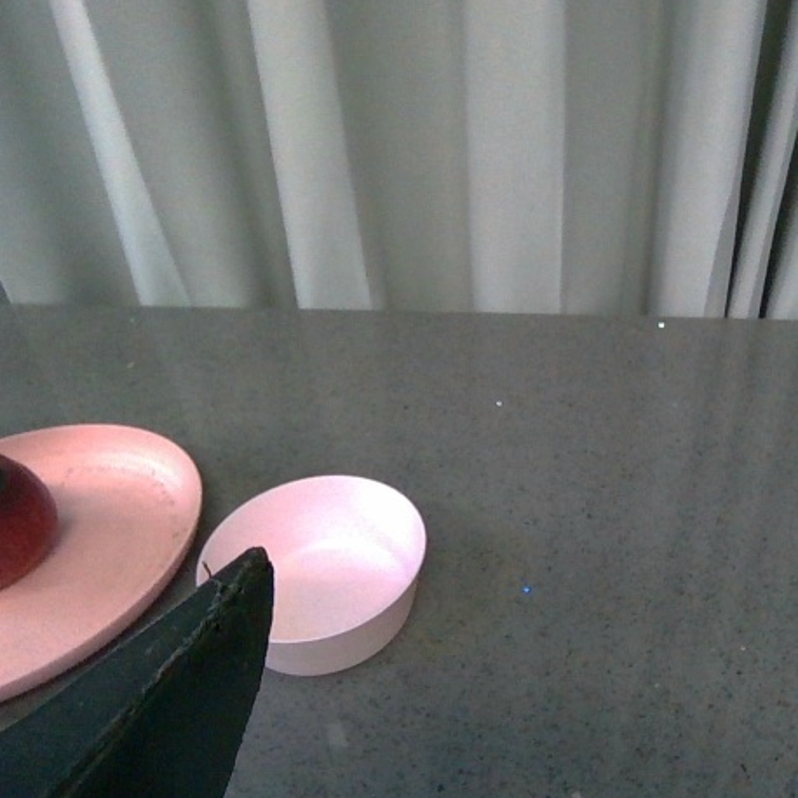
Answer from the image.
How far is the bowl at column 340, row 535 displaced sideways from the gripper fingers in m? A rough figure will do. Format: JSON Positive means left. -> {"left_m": 0.11}
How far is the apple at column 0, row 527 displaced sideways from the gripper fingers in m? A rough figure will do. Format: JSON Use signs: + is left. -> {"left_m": 0.29}
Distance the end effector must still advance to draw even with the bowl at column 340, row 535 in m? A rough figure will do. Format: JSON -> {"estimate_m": 0.26}
